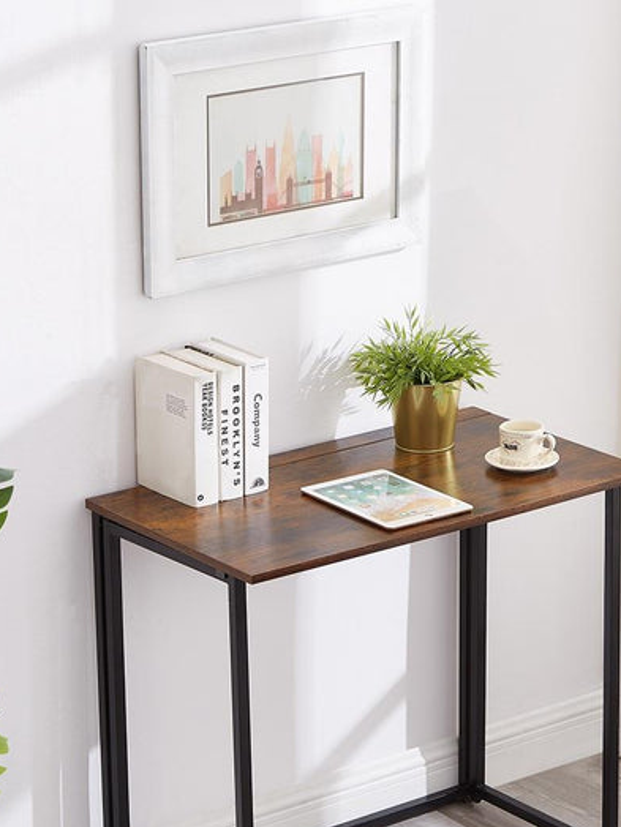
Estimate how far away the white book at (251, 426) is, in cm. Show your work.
Edge pixels: (211, 338), (268, 489)
Actual span ~ 29.0 cm
Apparent span = sqrt((268 - 211)**2 + (489 - 338)**2) = 161 px
Focal length ~ 1870 px
Distance = focal length * actual span / apparent span = 1870 * 29.0 / 161 = 336.8 cm
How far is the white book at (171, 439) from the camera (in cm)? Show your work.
Edge pixels: (175, 359), (179, 503)
Actual span ~ 25.6 cm
Apparent span = sqrt((179 - 175)**2 + (503 - 359)**2) = 144 px
Distance = focal length * actual span / apparent span = 1870 * 25.6 / 144 = 332.4 cm
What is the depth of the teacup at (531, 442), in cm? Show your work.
Edge pixels: (499, 442), (556, 442)
Actual span ~ 10.7 cm
Apparent span = 556 - 499 = 57 px
Distance = focal length * actual span / apparent span = 1870 * 10.7 / 57 = 351.0 cm
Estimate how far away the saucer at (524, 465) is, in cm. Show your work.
Edge pixels: (484, 459), (558, 463)
Actual span ~ 14.1 cm
Apparent span = sqrt((558 - 484)**2 + (463 - 459)**2) = 74 px
Distance = focal length * actual span / apparent span = 1870 * 14.1 / 74 = 356.3 cm
